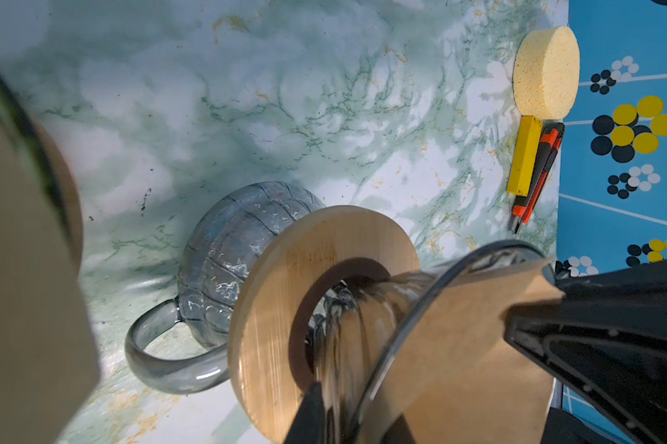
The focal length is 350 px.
Which is safer from a crop that removes the top part of the photo, the yellow sponge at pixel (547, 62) or the yellow bar?
=> The yellow bar
To remove the yellow bar from the shot by discarding one half, left or right, which half goes?
=> Right
If this image were a map with north pointing down, which of the yellow bar or the yellow sponge would lie further north?
=> The yellow bar
